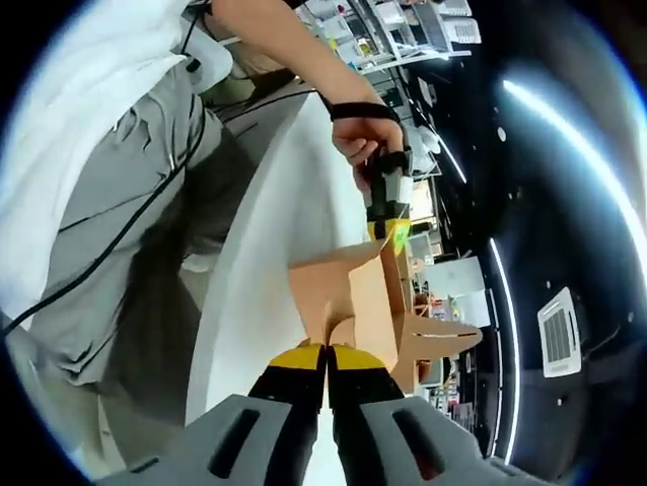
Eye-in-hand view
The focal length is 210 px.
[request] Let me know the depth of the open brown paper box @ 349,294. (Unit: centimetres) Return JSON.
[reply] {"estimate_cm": 15.8}
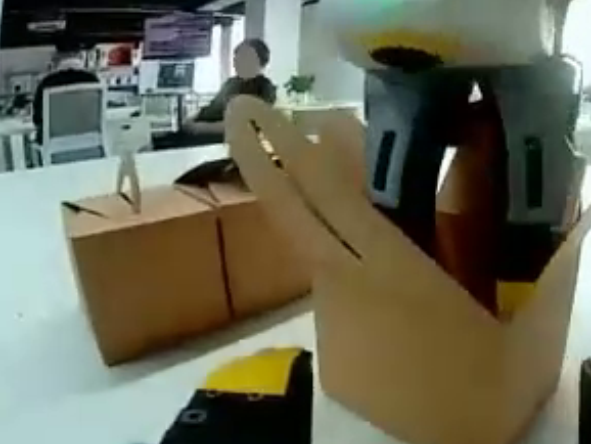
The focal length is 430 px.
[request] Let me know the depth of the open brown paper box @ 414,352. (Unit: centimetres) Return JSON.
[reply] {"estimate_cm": 15.3}
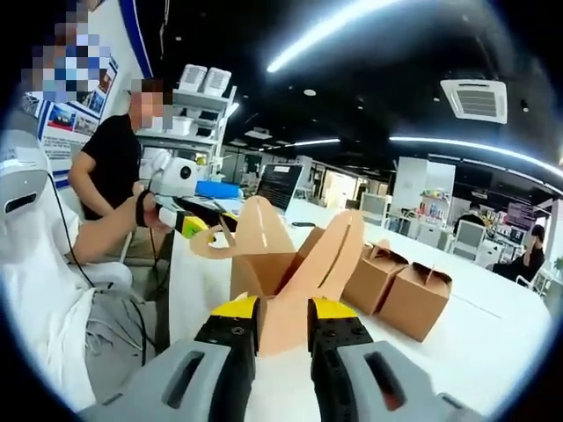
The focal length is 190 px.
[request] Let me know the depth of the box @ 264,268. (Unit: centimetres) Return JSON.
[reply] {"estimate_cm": 24.1}
